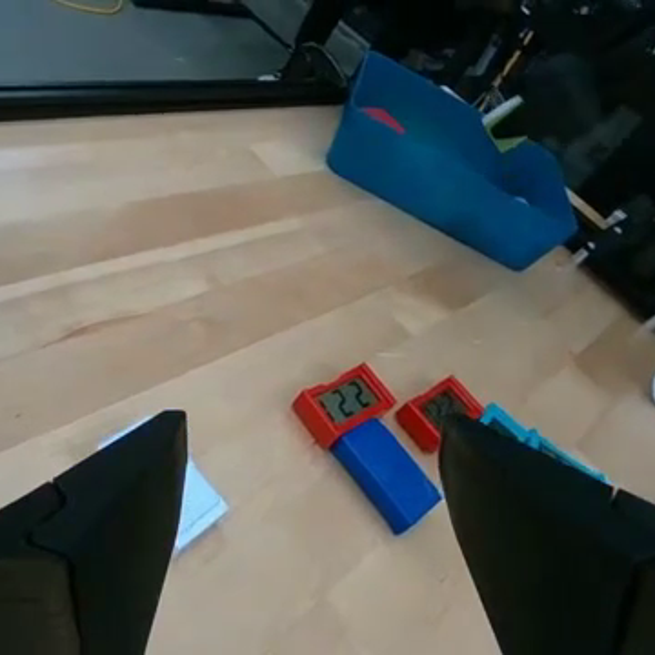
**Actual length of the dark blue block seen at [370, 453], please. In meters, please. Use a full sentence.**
The estimate for the length of the dark blue block seen at [370, 453] is 0.06 meters.

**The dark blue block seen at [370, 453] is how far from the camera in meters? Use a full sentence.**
From where the picture was taken, the dark blue block seen at [370, 453] is about 0.35 meters away.

